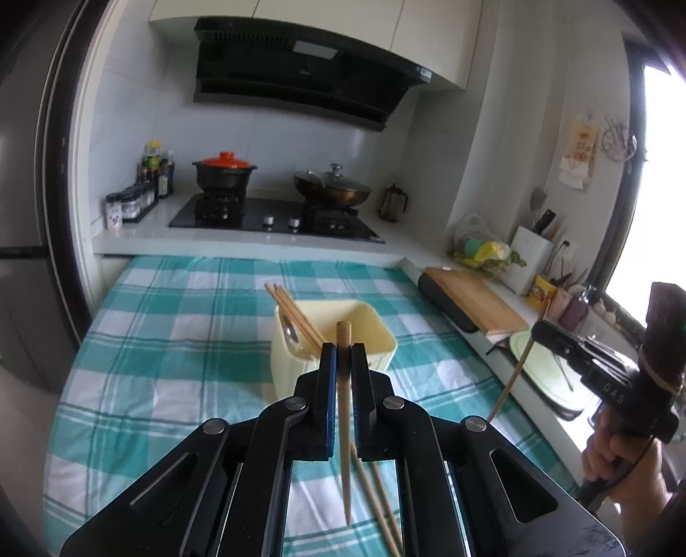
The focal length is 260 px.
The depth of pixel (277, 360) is thirty-six centimetres.
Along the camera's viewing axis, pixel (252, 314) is fifty-four centimetres out.
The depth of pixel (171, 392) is thirty-two centimetres.
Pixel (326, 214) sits ninety-eight centimetres from the camera.
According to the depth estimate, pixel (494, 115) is seventy-eight centimetres from the camera.
